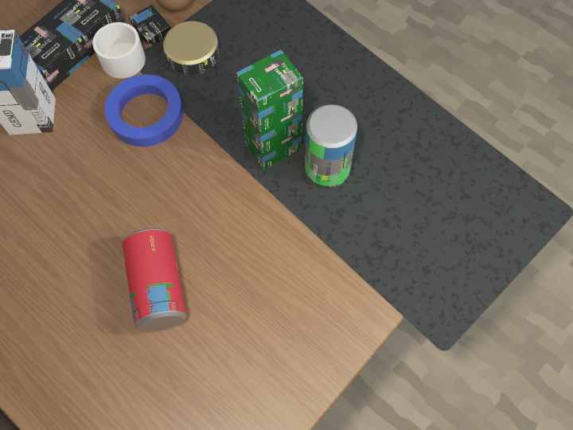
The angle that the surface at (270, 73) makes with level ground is 0 deg.
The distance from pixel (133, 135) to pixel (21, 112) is 6.3 inches.
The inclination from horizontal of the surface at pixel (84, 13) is 0 deg.
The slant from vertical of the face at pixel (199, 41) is 90 deg.
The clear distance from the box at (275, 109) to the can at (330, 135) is 0.7 inches.
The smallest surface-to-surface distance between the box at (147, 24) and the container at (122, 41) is 0.5 inches.
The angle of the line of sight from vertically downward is 24 deg.
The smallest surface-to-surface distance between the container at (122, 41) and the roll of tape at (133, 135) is 0.8 inches.
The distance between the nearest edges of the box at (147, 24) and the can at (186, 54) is 0.5 inches.
